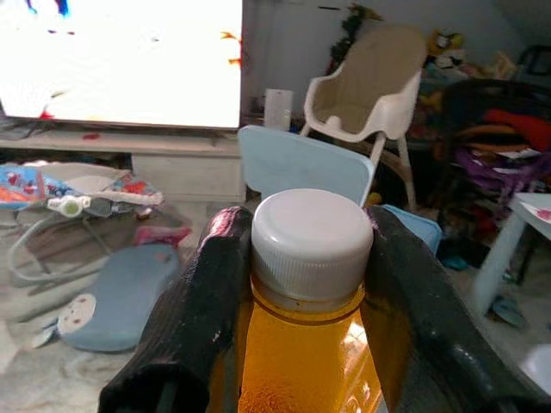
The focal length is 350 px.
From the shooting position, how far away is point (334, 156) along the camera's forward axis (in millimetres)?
835

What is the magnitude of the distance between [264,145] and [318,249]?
0.867 m

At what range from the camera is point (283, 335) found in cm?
8.4

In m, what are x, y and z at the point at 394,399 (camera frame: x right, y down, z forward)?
(0.023, 0.038, 0.068)

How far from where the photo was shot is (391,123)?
1271 millimetres

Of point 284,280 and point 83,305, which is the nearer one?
point 284,280

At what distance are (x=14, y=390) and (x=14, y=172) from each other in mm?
791

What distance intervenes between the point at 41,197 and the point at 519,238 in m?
1.680

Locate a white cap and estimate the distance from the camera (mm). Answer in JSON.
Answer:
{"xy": [311, 234], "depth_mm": 75}

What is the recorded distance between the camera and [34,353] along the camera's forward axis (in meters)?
0.995

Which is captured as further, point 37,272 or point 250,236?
point 37,272

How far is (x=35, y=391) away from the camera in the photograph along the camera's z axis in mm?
906

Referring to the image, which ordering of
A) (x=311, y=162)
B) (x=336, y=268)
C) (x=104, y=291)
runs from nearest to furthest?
(x=336, y=268) < (x=311, y=162) < (x=104, y=291)

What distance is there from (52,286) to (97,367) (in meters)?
0.415

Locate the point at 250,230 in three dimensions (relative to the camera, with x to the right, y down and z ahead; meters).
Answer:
(-0.006, 0.006, 0.080)

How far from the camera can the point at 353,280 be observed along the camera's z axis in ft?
0.253

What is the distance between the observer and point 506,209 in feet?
4.275

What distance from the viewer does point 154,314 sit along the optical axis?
60mm
